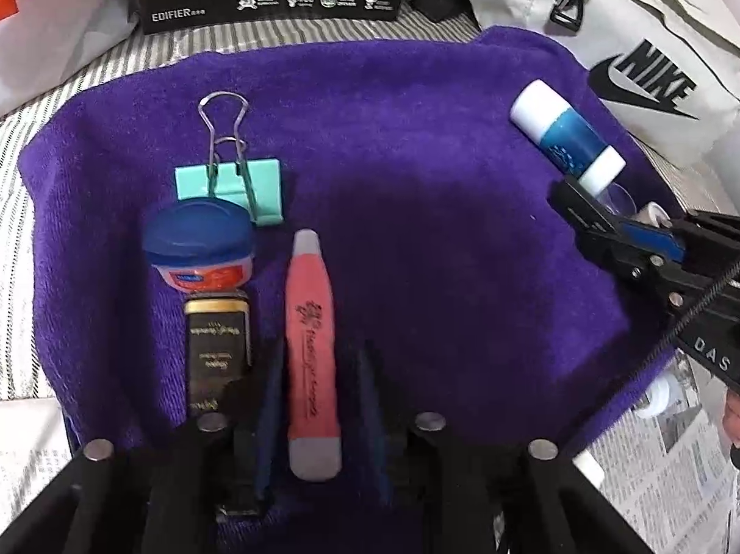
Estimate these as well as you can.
Prompt: Now find how far the purple towel @ (452, 262) is from the mint binder clip @ (249, 183). Roughly is fine. Tell me briefly.
Response: Looks like 0.09 m.

